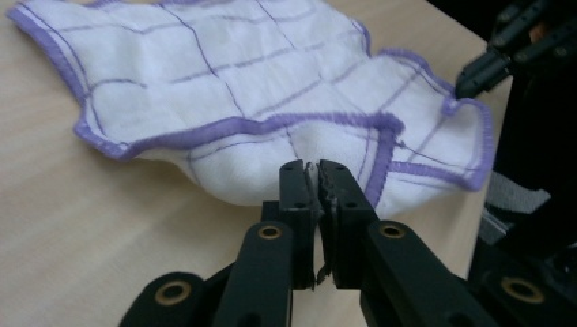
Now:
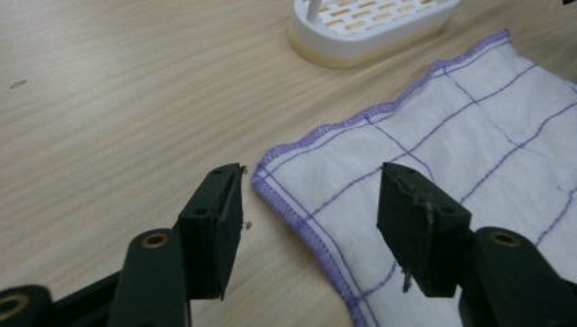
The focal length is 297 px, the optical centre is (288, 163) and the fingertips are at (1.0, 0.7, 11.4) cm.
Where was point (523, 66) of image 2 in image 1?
[318, 4]
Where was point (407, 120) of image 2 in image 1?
[196, 8]
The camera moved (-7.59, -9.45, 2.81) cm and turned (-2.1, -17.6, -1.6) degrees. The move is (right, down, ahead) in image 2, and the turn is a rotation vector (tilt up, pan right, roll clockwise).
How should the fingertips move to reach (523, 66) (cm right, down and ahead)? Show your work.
Match in image 1: (318, 4)
Lens distortion: small
Corrected for the turn = (318, 4) rotated by (2.1, 17.6, 1.6) degrees = (423, -23)
Parallax in x = 423 − 523 = -100 px
Pixels from centre = 423 − 288 = 135 px
Depth = (focal length × move right − pixels from centre × move ahead) / parallax = (297 × (-7.59) − 135 × 2.81) / (-100) = (-2254.23 − 379.35) / (-100) = -2633.58 / (-100) = 26.3 cm
Right of the camera ≈ 21.1 cm
Down from the camera ≈ -8.8 cm
Offset = (right, down, depth) − fingertips = (21.1, -8.8, 26.3) − (1.0, 0.7, 11.4) = (20.1, -9.5, 14.9) cm
If I closed now, would that point be between the fingertips? no
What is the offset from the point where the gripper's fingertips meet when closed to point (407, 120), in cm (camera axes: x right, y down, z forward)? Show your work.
Match in image 1: (196, 8)
Lens distortion: small
Corrected for the turn = (196, 8) rotated by (2.1, 17.6, 1.6) degrees = (294, 0)
Parallax in y = 0 − 120 = -120 px
Pixels from centre = 0 − 163 = -163 px
Depth = (focal length × move down − pixels from centre × move ahead) / parallax = (297 × (-9.45) − (-163) × 2.81) / (-120) = (-2806.65 − (-458.03)) / (-120) = -2348.62 / (-120) = 19.6 cm
Right of the camera = (x − centre x) × depth / focal length = (407 − 288) × 19.6 / 297 = 7.9 cm
Down from the camera = (y − centre y) × depth / focal length = (120 − 163) × 19.6 / 297 = -2.8 cm
Offset = (right, down, depth) − fingertips = (7.9, -2.8, 19.6) − (1.0, 0.7, 11.4) = (6.9, -3.5, 8.2) cm
If I closed now, would that point be between the fingertips? no
